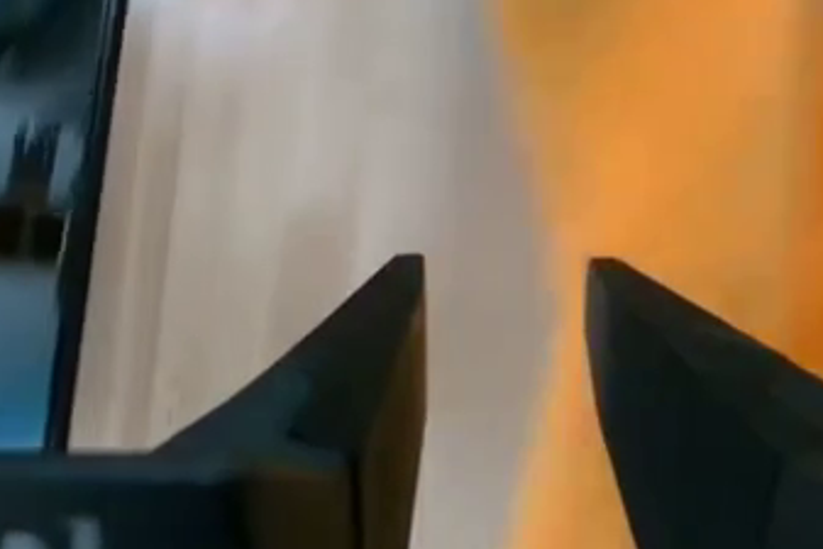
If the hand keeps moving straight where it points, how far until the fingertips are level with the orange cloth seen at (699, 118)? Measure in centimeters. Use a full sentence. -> The fingertips would draw even with the orange cloth seen at (699, 118) after a forward move of 8.6 centimeters.
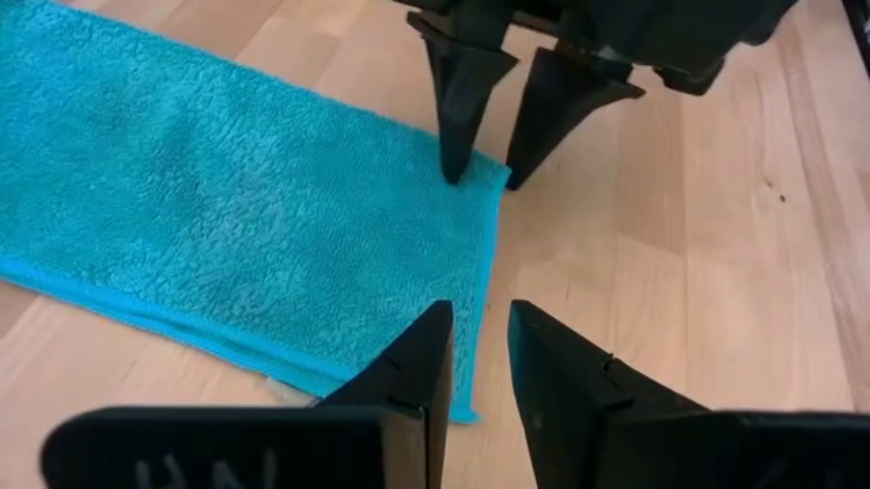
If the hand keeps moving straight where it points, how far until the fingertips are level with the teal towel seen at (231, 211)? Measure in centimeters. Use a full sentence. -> The fingertips would draw even with the teal towel seen at (231, 211) after a forward move of 10.0 centimeters.
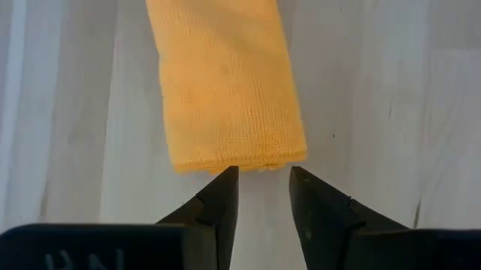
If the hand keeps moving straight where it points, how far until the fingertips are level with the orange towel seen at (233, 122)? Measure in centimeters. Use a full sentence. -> The fingertips would draw even with the orange towel seen at (233, 122) after a forward move of 3.6 centimeters.
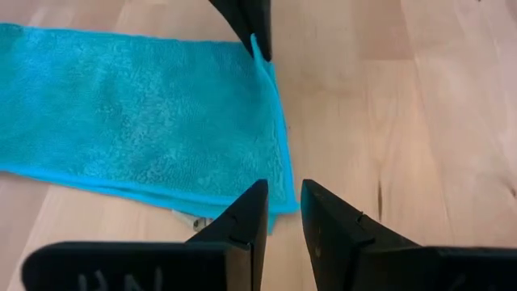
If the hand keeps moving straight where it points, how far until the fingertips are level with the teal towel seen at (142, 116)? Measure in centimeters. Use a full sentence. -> The fingertips would draw even with the teal towel seen at (142, 116) after a forward move of 11.0 centimeters.
